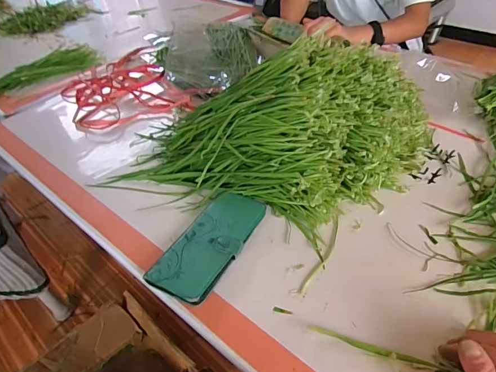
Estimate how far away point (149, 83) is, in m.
0.74
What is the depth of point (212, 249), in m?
0.43
